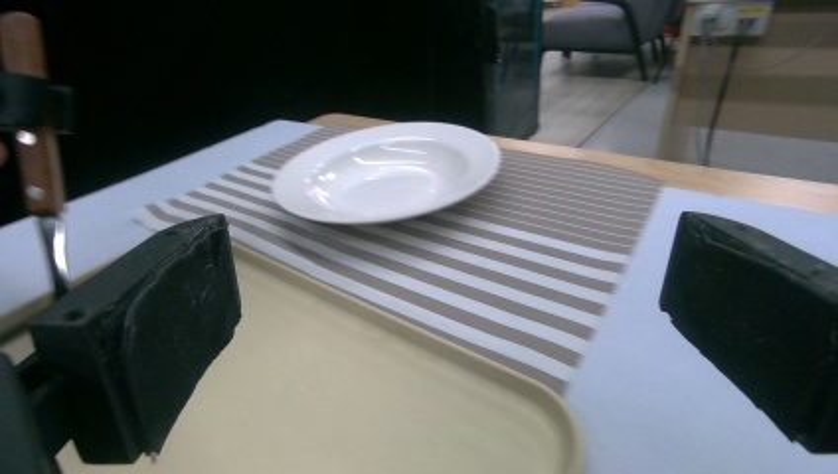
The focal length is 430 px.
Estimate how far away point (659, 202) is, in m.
0.363
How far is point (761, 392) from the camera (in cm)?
6.6
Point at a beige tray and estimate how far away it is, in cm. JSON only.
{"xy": [336, 392], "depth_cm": 23.6}
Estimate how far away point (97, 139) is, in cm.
76.6
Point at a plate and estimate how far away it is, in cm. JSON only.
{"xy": [386, 172], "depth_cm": 45.7}
